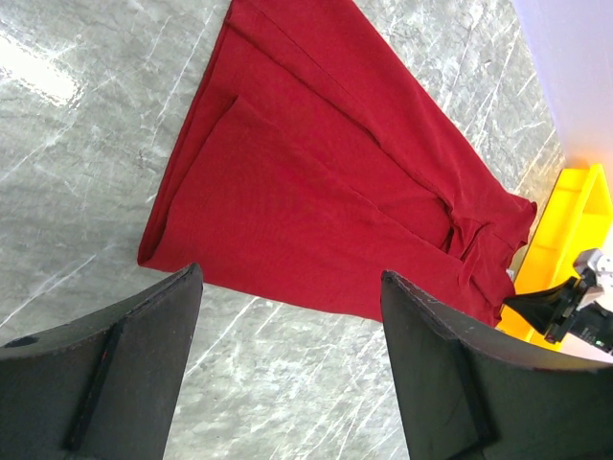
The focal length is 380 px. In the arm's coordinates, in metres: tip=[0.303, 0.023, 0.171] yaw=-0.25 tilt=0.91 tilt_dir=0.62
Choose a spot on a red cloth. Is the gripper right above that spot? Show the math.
Red cloth: at (320, 174)
Where the gripper would land: (158, 215)
Gap right in the image ~ 0.143 m
Gap up in the image ~ 0.023 m
Image right, in the arm's axes = (cos(yaw), sin(yaw)) = (cos(-0.25), sin(-0.25)) = (0.969, -0.247)
Image up, in the arm's axes = (-sin(yaw), cos(yaw)) = (0.247, 0.969)
Move = gap right * image right + gap up * image up = 0.143 * (0.969, -0.247) + 0.023 * (0.247, 0.969) = (0.144, -0.013) m
Goal = tip + move = (0.303, 0.023) + (0.144, -0.013) = (0.447, 0.010) m
Distance to move = sqrt(0.144**2 + (-0.013)**2) = 0.145 m
Lined up (within 0.02 m)? 0.145 >= 0.02, so no
